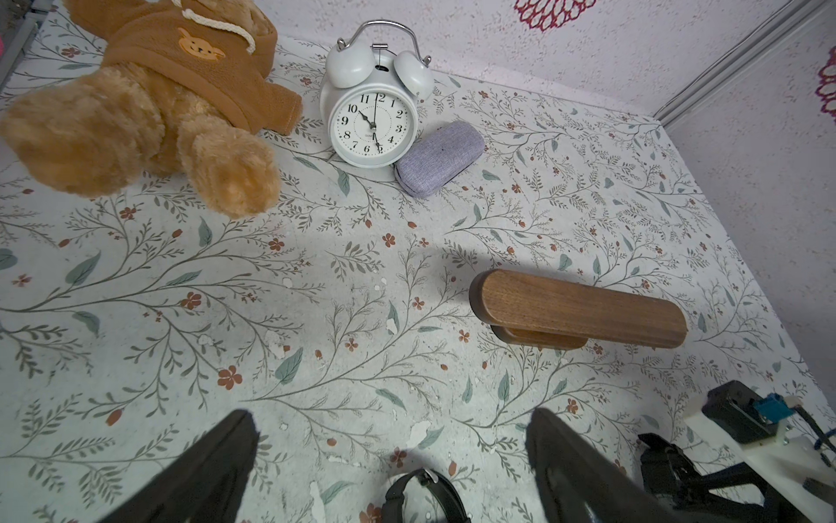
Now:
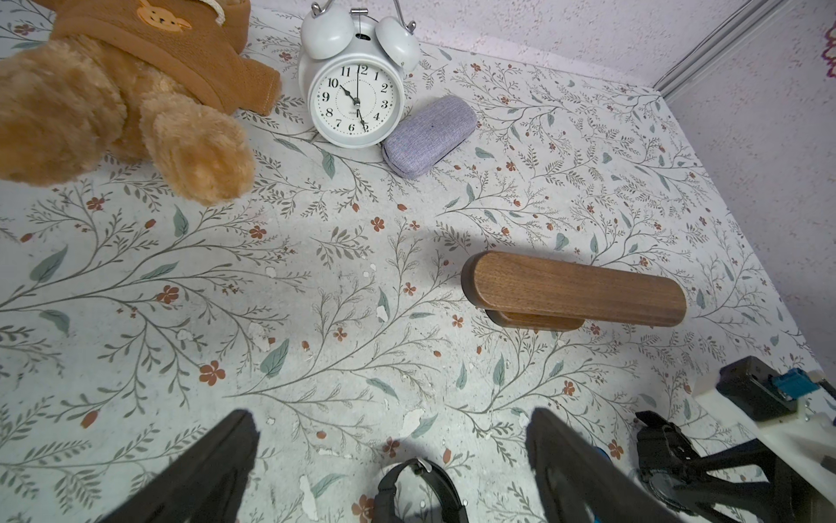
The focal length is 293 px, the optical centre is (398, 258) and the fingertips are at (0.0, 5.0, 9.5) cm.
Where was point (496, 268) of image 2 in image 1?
[502, 286]
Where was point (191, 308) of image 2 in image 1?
[212, 315]
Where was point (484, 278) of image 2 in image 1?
[492, 295]
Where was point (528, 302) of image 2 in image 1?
[533, 319]
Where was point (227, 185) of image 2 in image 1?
[255, 201]
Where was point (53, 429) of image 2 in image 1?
[80, 426]
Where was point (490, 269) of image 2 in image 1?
[497, 286]
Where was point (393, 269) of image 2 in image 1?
[403, 283]
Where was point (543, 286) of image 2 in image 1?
[548, 304]
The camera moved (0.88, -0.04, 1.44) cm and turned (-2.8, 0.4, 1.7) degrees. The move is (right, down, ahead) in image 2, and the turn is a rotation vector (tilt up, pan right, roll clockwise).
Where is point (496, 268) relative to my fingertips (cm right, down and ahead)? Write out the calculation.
Same point in image 1: (502, 286)
Lens distortion: small
Without the rotation = (502, 286) rotated by (2.8, -0.4, -1.7) degrees = (500, 269)
Shift in x = 500 - 496 = 4 px, too small to triangulate
Depth ≈ 24.8 cm
Right of the camera = (x - centre x) × depth / focal length = (496 - 398) × 24.8 / 293 = 8.3 cm
Down from the camera = (y - centre y) × depth / focal length = (268 - 258) × 24.8 / 293 = 0.8 cm
From the fingertips = (right, down, depth) - fingertips = (8.3, 0.8, 24.8) - (0.0, 5.0, 9.5) = (8.3, -4.2, 15.3) cm
Between the fingers? no
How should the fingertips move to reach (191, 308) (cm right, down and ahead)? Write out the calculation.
Same point in image 1: (212, 315)
Lens distortion: small
Without the rotation = (212, 315) rotated by (2.8, -0.4, -1.7) degrees = (212, 306)
Shift in x = 212 - 191 = 21 px
Pixels from centre = 212 - 398 = -186 px
Depth = (focal length × move right - pixels from centre × move ahead) / shift = (293 × 0.88 - (-186) × 1.44) / 21 = (257.84 - (-267.84)) / 21 = 525.68 / 21 = 25.0 cm
Right of the camera ≈ -17.6 cm
Down from the camera ≈ 4.0 cm
From the fingertips = (right, down, depth) - fingertips = (-17.6, 4.0, 25.0) - (0.0, 5.0, 9.5) = (-17.6, -1.0, 15.5) cm
Between the fingers? no
